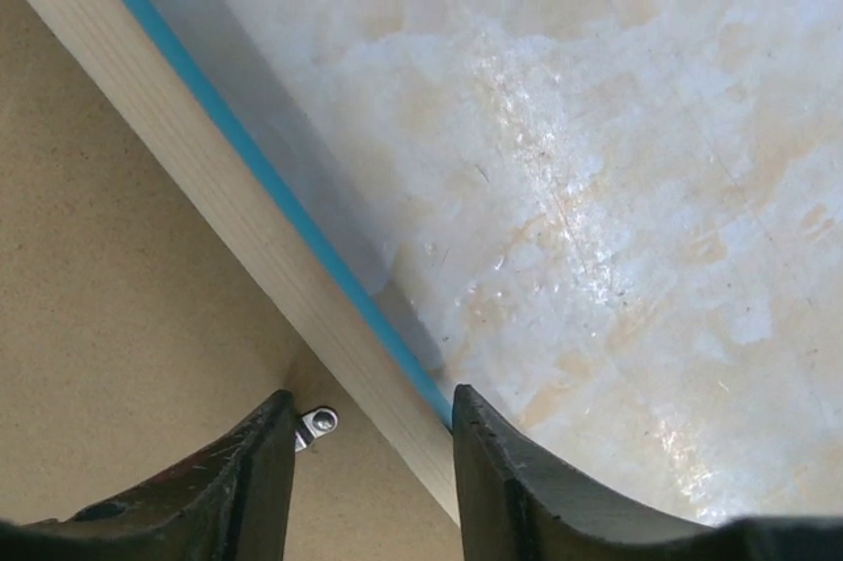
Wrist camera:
Question: Is the gripper currently to the right of the small metal clip, so that it must move left? Reply YES or NO.
Answer: YES

Question: Distance of the small metal clip from the lens, in centimetres? Tell me briefly.
Answer: Maybe 15.7 centimetres.

